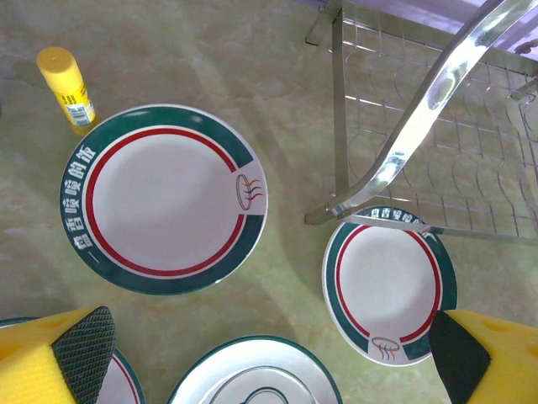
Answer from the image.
Of the left or right border of the picture, which does the plate located at (163, 194) sit nearer to?
A) right
B) left
Answer: B) left
Going by the picture, should the plate located at (163, 194) be shifted left or right to make it more off-centre?
A) right
B) left
Answer: B) left
